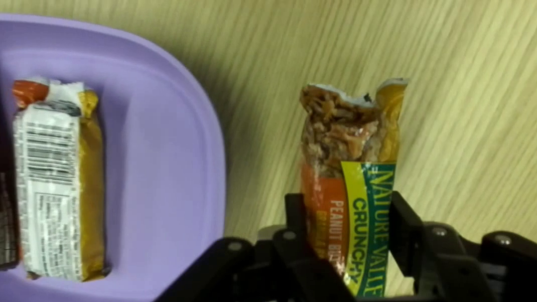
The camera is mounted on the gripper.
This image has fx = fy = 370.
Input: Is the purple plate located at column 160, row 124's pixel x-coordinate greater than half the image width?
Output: no
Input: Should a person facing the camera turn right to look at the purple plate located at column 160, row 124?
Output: yes
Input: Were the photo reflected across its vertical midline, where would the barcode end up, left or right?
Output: right
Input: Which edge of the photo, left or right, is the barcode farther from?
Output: right
